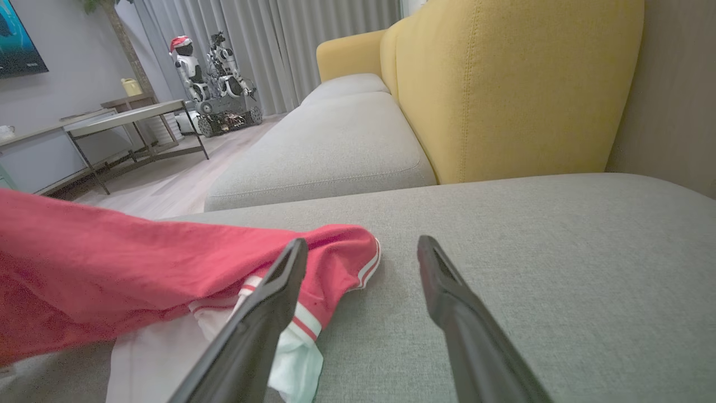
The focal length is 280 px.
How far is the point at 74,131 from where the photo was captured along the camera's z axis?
166.9 centimetres

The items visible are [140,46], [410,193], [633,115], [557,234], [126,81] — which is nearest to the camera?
[557,234]

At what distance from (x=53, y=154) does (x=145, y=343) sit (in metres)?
2.585

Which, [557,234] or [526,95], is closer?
[557,234]

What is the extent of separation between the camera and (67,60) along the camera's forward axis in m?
2.229

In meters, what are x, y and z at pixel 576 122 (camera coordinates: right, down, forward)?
(0.381, -0.177, 0.469)

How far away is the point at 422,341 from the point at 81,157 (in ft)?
9.507

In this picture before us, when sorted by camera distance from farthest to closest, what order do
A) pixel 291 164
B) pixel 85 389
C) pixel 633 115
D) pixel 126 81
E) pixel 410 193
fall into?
1. pixel 126 81
2. pixel 291 164
3. pixel 633 115
4. pixel 410 193
5. pixel 85 389

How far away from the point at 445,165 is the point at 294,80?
3464 mm

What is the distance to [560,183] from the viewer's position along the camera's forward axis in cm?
38.0

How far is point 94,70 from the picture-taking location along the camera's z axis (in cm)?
247.7

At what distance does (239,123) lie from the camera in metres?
3.114

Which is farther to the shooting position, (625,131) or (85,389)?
(625,131)

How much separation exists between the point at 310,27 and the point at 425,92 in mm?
3238

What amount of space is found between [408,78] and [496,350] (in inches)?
42.81

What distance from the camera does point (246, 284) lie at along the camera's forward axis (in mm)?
208

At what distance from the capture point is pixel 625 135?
478 mm

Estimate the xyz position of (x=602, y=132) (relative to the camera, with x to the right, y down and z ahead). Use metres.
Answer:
(0.441, -0.166, 0.482)

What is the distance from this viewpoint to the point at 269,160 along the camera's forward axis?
69.3cm

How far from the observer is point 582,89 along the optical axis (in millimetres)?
438

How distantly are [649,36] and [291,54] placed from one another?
3624 millimetres

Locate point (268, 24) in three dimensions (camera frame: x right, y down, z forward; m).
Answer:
(-1.048, -2.324, 3.146)

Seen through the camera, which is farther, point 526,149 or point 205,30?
point 205,30
